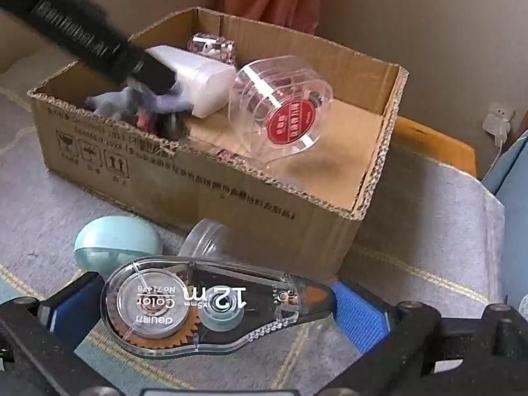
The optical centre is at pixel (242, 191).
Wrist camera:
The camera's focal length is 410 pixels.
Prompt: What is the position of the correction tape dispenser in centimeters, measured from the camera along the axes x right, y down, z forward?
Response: (-0.6, 3.8, 12.8)

